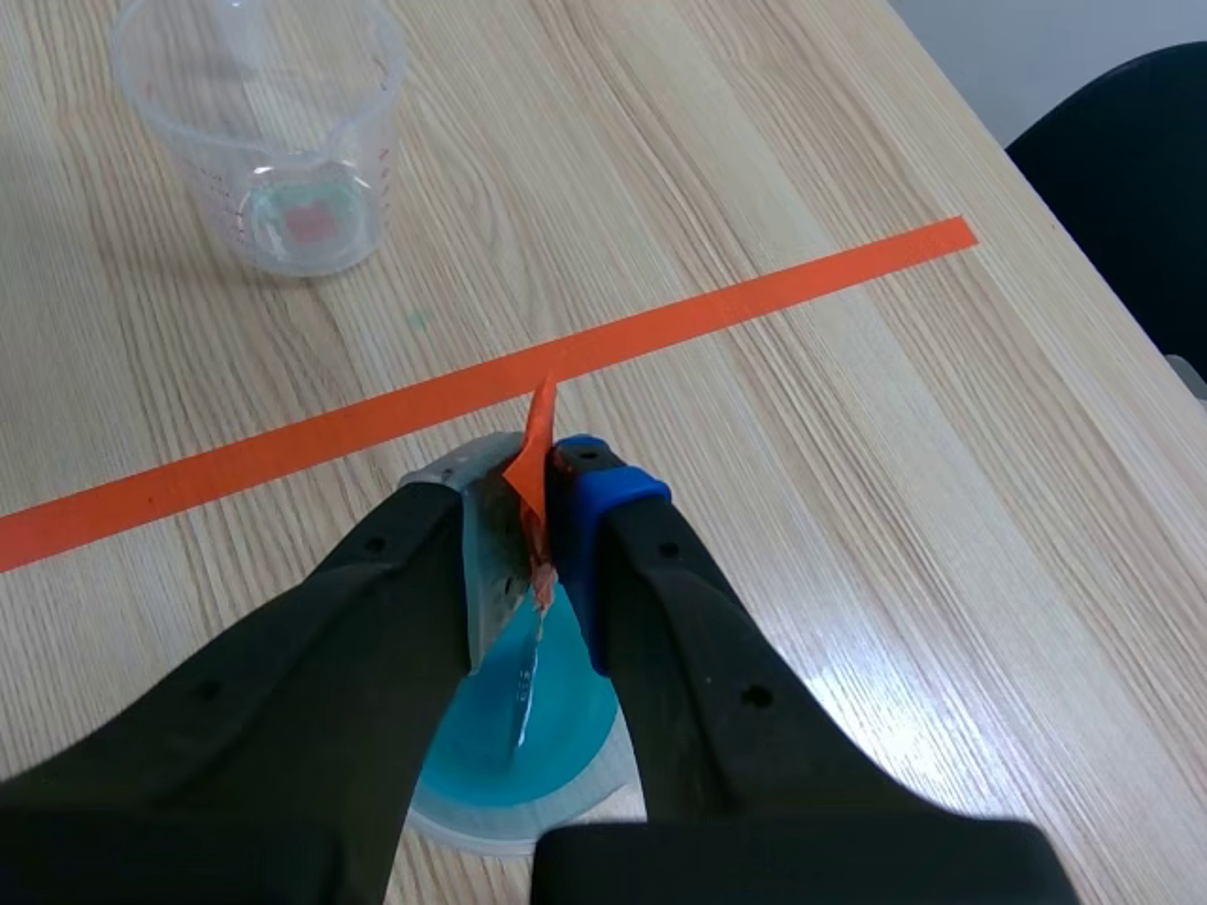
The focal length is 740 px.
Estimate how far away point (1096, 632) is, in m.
0.34
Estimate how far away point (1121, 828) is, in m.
0.31
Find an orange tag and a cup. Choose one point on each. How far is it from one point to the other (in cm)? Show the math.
Orange tag: pixel (525, 472), depth ≈ 11.1 cm
Cup: pixel (270, 95), depth ≈ 33.5 cm
Offset across the image ≈ 22.0 cm
Depth offset = 33.5 - 11.1 = 22.4 cm
Distance = sqrt(offset across the image^2 + depth offset^2) = sqrt(22.0^2 + 22.4^2) = 31.4 cm
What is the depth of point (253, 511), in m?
0.28
